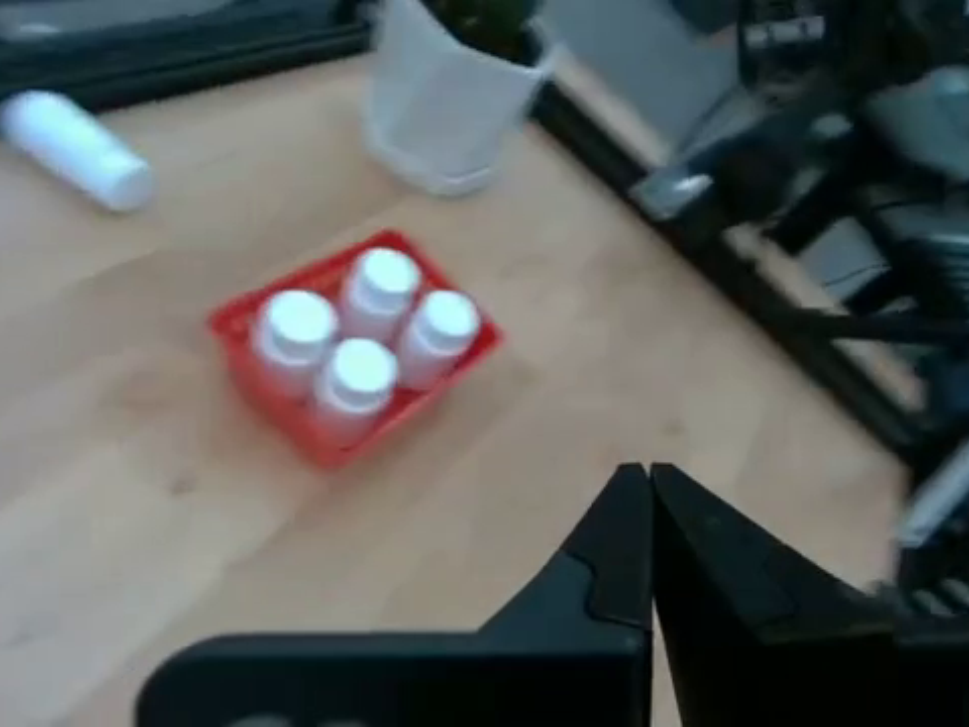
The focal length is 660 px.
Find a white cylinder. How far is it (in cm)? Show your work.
Location: (43, 122)
Edge pixels: (58, 175), (97, 121)
Apparent size = sqrt((97 - 58)^2 + (175 - 121)^2) = 67 px
Actual size ≈ 4.2 cm
Distance from the camera = focal length * actual size / apparent size = 660 * 4.2 / 67 = 41.4 cm
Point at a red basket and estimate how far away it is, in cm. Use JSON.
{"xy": [233, 322], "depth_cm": 36.5}
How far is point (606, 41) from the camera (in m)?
3.23
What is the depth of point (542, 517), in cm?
46.3
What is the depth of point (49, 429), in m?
0.34
